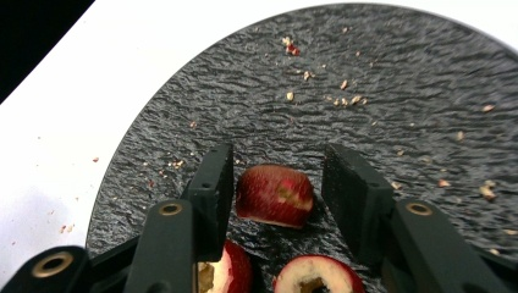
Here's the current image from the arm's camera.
1. How far does the black textured plate lie from the point of view of this shot (cm)? Answer in a sentence.
The image puts the black textured plate at a depth of 11 centimetres.
2. What does the red fruit chunk @ (274,191) measure across (cm)? Answer in a sentence.
Width-wise, the red fruit chunk @ (274,191) comes in at 3 centimetres.
